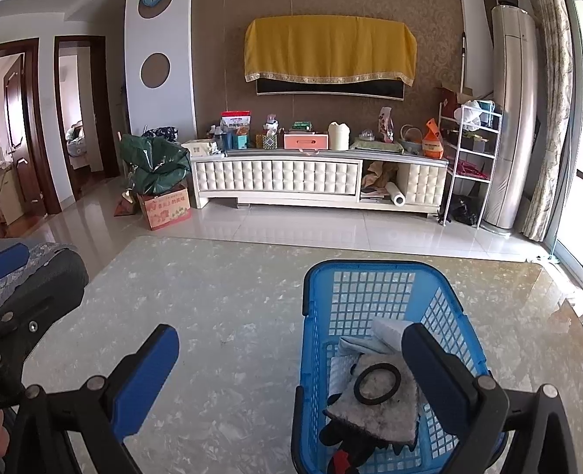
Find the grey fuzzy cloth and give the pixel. (380, 409)
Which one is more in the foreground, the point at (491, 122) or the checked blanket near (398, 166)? no checked blanket in view
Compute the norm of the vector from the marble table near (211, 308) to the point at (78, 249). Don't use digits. six feet
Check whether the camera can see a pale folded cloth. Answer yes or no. yes
